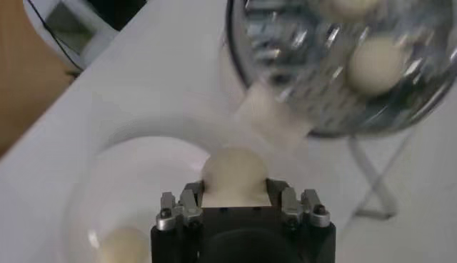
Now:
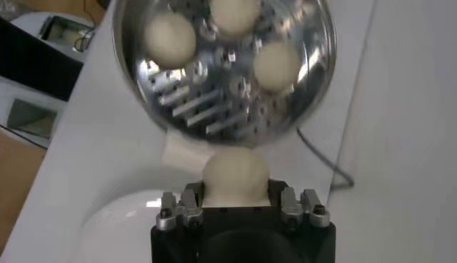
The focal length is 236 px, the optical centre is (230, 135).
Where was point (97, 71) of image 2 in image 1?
[175, 2]
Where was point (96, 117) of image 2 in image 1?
[156, 47]
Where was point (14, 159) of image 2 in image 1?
[33, 62]
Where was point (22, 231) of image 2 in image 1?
[42, 130]
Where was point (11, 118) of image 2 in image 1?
[49, 18]
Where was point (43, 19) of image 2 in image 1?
out of view
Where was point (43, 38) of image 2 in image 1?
out of view
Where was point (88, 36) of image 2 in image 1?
out of view
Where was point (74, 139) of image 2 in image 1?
[126, 60]
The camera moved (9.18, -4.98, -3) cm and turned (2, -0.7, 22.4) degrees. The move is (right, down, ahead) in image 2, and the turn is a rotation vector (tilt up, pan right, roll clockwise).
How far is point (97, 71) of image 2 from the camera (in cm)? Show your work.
In image 1: (175, 2)
Lens distortion: small
Without the rotation = (175, 2) rotated by (-2, 0.7, -22.4) degrees = (135, 42)
Shift in x = 135 − 97 = 38 px
Pixels from centre = 135 − 230 = -95 px
Depth = (focal length × move right − pixels from centre × move ahead) ÷ shift = (236 × 9.18 − (-95) × (-3)) ÷ 38 = (2166.48 − 285) ÷ 38 = 1881.48 ÷ 38 = 49.5 cm
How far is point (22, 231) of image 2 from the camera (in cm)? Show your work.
In image 1: (42, 130)
Lens distortion: small
Without the rotation = (42, 130) rotated by (-2, 0.7, -22.4) degrees = (59, 209)
Shift in x = 59 − 22 = 37 px
Pixels from centre = 59 − 230 = -171 px
Depth = (focal length × move right − pixels from centre × move ahead) ÷ shift = (236 × 9.18 − (-171) × (-3)) ÷ 37 = (2166.48 − 513) ÷ 37 = 1653.48 ÷ 37 = 44.7 cm
